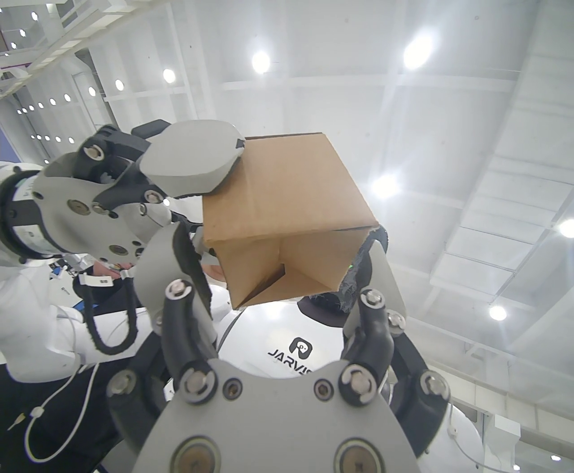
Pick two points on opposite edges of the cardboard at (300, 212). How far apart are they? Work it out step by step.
True size: about 7.7 cm
Edge pixels: (204, 229), (364, 201)
Size in the image = sqrt((364 - 204)^2 + (229 - 201)^2) = 162 px
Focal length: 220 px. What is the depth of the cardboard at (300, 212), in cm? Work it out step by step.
Depth = focal length * true size / size in the image = 220 * 7.7 / 162 = 10.5 cm
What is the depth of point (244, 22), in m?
3.529
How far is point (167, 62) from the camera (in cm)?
425.1
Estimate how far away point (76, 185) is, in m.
0.103
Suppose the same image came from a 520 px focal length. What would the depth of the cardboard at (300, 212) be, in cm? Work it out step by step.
Depth = focal length * true size / size in the image = 520 * 7.7 / 162 = 24.7 cm
